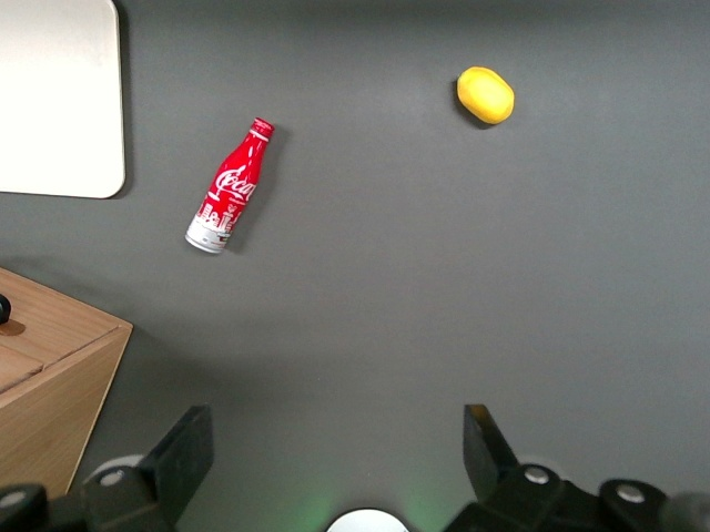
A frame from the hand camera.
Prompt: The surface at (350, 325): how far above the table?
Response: 0.0 centimetres

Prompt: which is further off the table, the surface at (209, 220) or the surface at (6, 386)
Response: the surface at (6, 386)

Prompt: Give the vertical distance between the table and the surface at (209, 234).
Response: 4.5 centimetres

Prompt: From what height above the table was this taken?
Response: 60.9 centimetres

